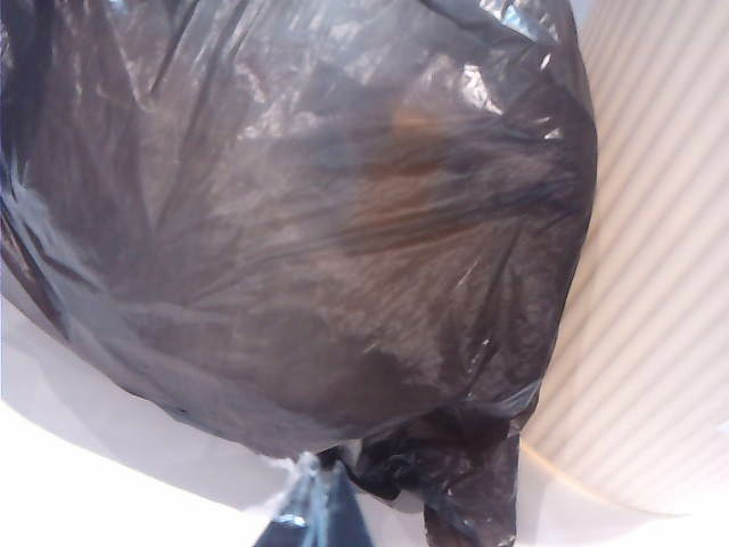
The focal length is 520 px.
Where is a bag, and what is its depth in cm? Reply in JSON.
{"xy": [309, 217], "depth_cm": 16.7}
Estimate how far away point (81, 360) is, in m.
0.230
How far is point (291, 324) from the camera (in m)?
0.173
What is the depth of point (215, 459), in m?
0.218
